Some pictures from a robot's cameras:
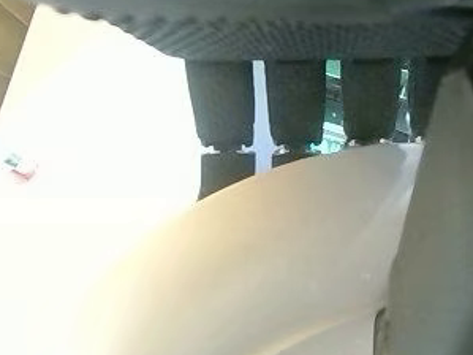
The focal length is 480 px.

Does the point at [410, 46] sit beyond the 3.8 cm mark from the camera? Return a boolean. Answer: true
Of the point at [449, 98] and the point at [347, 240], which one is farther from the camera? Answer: the point at [347, 240]
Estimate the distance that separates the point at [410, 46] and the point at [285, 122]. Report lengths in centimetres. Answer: about 6.4 cm
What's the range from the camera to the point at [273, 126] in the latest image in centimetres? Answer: about 14.0 cm
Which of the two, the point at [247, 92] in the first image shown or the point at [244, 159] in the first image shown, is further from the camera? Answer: the point at [244, 159] in the first image shown
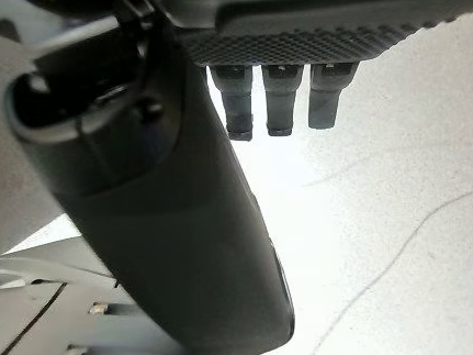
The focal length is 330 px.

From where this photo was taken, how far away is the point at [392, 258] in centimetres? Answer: about 57.7 cm
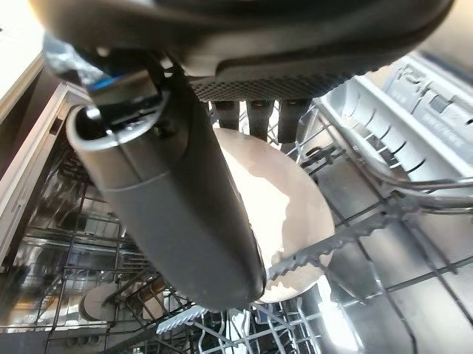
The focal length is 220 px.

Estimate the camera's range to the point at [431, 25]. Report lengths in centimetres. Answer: about 4.6 cm
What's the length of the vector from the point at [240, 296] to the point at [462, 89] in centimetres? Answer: about 23.2 cm
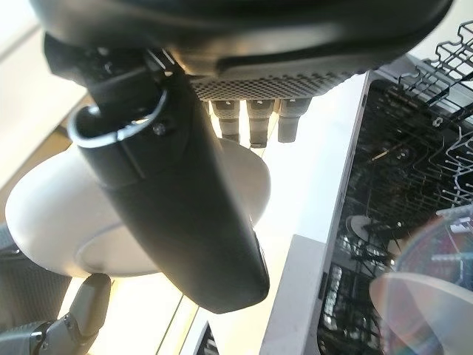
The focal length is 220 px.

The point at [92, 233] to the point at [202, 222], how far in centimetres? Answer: about 10.8 cm
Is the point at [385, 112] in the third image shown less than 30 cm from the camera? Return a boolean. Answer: true
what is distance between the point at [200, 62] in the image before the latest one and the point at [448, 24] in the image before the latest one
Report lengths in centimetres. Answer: about 25.1 cm
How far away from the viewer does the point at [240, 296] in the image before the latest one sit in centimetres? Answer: about 9.6 cm
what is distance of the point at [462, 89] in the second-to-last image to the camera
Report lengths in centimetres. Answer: about 17.7 cm
